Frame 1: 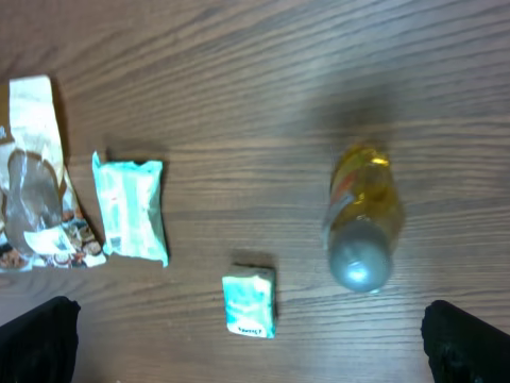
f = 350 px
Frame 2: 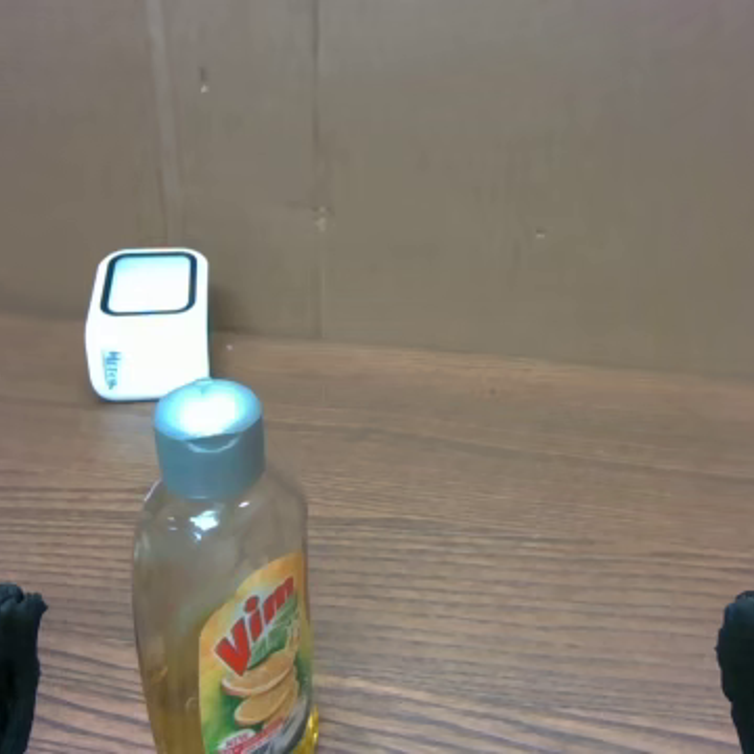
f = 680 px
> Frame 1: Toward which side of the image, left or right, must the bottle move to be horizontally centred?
Left
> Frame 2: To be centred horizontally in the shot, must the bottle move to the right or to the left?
Right
